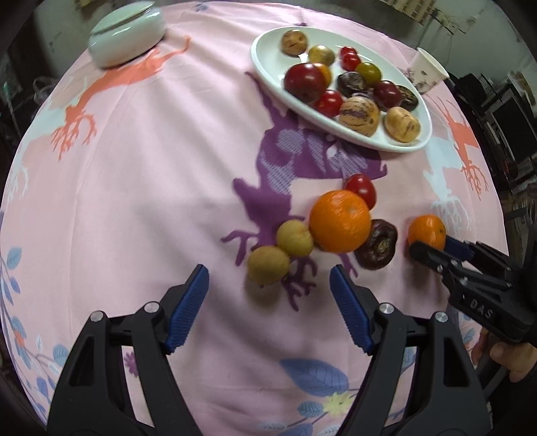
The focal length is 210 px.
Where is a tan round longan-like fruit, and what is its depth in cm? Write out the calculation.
Position in the image: (268, 265)
Endpoints: (247, 266), (290, 264)
Size in the image = √((290 - 247)² + (266 - 264)²) = 43 px
Physical size ≈ 2.9 cm
Distance = focal length · physical size / size in the image = 210 · 2.9 / 43 = 14.2 cm
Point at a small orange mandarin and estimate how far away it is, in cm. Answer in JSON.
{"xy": [427, 233], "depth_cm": 14.5}
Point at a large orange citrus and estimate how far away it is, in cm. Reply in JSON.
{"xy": [340, 221], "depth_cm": 13.0}
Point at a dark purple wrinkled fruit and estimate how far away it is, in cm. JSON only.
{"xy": [376, 249], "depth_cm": 14.7}
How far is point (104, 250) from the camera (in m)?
0.130
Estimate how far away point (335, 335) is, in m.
0.140
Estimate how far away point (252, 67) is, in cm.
20.8
